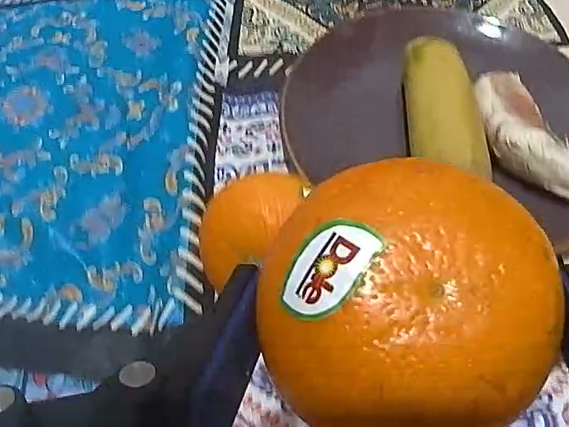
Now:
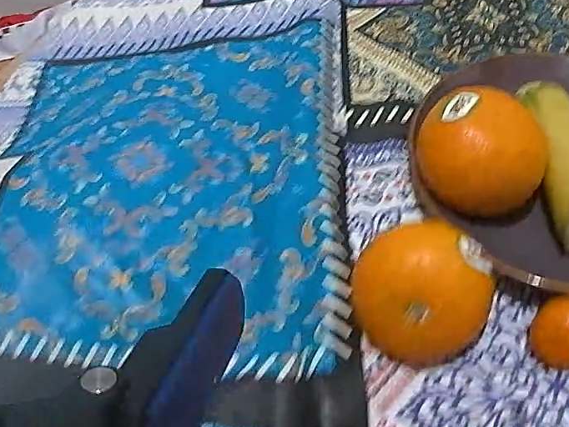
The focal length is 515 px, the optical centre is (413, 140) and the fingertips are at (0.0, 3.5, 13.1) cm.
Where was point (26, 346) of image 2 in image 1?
out of view
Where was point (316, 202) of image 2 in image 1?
[181, 150]
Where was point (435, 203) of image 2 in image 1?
[297, 156]
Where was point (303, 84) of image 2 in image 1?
[188, 32]
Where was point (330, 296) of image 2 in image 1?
[184, 248]
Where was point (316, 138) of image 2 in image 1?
[192, 87]
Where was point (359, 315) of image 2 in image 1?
[208, 269]
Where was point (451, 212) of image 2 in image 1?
[311, 166]
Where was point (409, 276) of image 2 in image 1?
[248, 226]
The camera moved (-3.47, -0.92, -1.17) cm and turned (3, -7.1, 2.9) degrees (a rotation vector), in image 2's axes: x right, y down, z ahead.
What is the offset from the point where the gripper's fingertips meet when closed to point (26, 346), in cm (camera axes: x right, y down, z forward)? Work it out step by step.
Same point in image 1: out of view, so can't triangulate
Estimated depth ≈ 19.6 cm
Right of the camera ≈ -20.3 cm
Down from the camera ≈ 10.8 cm
Offset = (right, down, depth) − fingertips = (-20.3, 10.8, 19.6) − (0.0, 3.5, 13.1) = (-20.3, 7.3, 6.5) cm
Would the fingertips close on that exact spot? no
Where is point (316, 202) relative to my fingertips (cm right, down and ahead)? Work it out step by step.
Same point in image 1: (181, 150)
Lens distortion: too large to triangulate
Estimated depth ≈ 26.5 cm
Right of the camera ≈ -5.1 cm
Down from the camera ≈ 3.3 cm
Offset = (right, down, depth) − fingertips = (-5.1, 3.3, 26.5) − (0.0, 3.5, 13.1) = (-5.1, -0.2, 13.4) cm
Would the fingertips close on that exact spot? no
